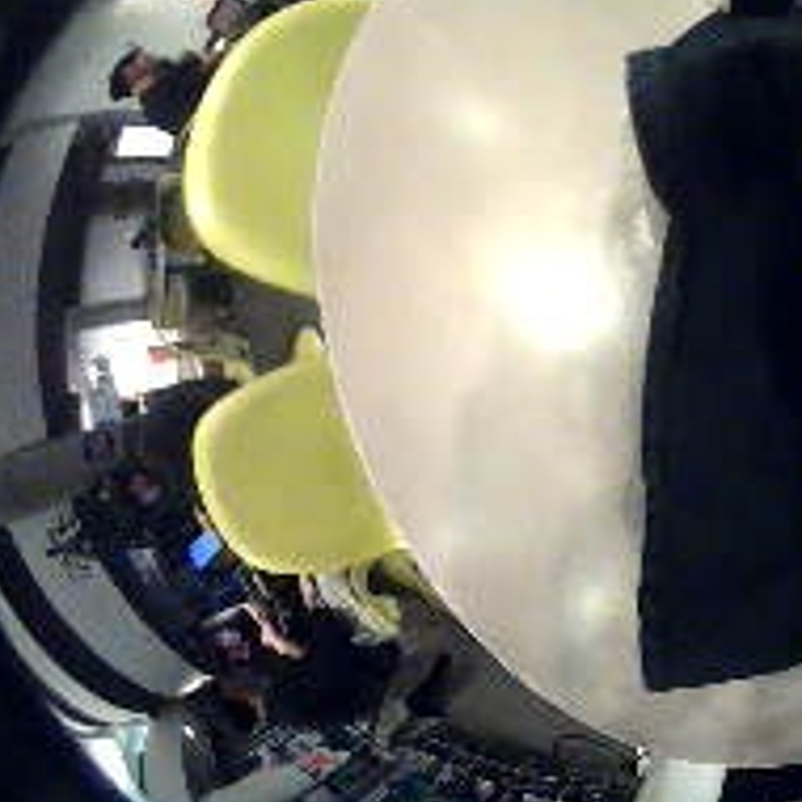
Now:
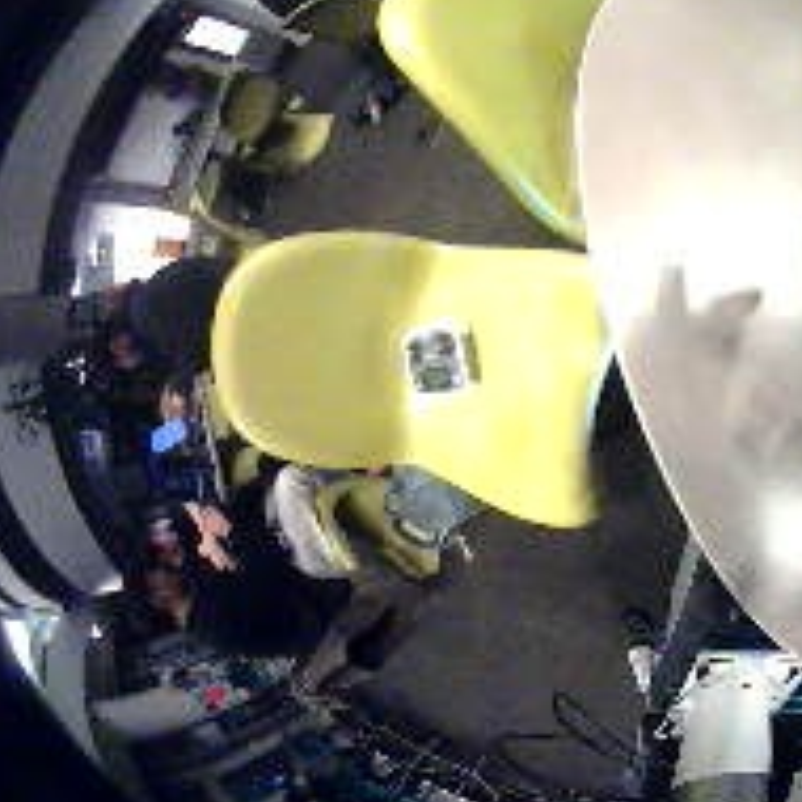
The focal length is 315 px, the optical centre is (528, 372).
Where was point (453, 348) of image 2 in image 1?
hidden
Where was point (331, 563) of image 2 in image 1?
[375, 631]
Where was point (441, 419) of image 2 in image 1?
hidden
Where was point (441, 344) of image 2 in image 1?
hidden
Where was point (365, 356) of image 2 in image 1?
[333, 466]
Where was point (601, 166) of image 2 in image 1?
[348, 381]
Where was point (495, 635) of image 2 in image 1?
hidden
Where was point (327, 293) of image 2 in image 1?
[277, 428]
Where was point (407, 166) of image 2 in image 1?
hidden
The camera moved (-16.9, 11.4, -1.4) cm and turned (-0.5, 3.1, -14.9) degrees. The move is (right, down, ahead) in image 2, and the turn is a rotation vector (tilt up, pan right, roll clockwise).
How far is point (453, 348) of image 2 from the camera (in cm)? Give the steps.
Same point in image 1: hidden, so can't triangulate
Estimated depth ≈ 60.0 cm
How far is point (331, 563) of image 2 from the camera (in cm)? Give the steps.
Same point in image 1: (375, 631)
Lens distortion: too large to triangulate
Estimated depth ≈ 85.8 cm
